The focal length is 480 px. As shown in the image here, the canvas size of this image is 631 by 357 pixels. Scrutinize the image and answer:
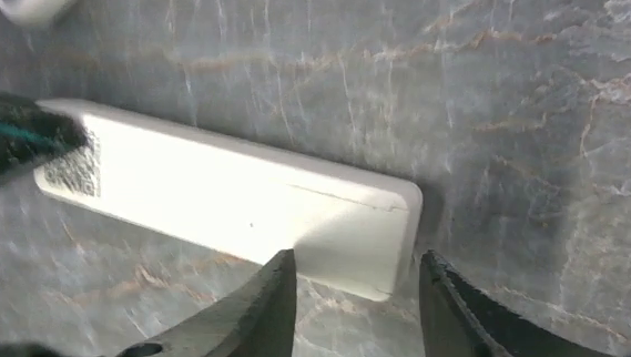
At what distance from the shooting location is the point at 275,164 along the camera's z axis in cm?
15.1

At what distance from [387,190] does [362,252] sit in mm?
21

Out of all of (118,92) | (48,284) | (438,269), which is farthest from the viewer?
(48,284)

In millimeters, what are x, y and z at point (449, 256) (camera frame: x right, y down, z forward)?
(44, 26, 153)

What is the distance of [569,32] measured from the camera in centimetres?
13.2

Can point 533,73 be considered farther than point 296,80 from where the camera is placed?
No

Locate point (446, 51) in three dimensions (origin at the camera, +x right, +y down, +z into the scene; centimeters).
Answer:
(4.1, -3.9, 14.7)

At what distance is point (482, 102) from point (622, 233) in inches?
2.22

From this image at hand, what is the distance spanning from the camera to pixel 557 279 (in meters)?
0.14

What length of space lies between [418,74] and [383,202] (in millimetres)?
43

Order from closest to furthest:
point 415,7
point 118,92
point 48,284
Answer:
point 415,7 → point 118,92 → point 48,284

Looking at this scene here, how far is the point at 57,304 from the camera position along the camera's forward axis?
0.762ft

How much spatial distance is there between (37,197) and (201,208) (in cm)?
10.9

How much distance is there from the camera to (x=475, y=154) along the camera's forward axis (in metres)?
0.15

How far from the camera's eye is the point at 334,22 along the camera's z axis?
16.1 centimetres

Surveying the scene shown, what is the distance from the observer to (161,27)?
0.19 meters

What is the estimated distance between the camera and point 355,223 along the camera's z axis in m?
0.14

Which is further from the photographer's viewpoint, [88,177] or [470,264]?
[88,177]

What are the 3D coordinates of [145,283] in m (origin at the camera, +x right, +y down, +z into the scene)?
(-0.071, 0.045, 0.208)

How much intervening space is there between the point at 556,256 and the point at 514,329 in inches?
2.75

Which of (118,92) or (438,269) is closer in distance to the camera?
(438,269)

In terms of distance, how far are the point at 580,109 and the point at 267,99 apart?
102 mm

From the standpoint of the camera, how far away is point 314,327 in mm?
177
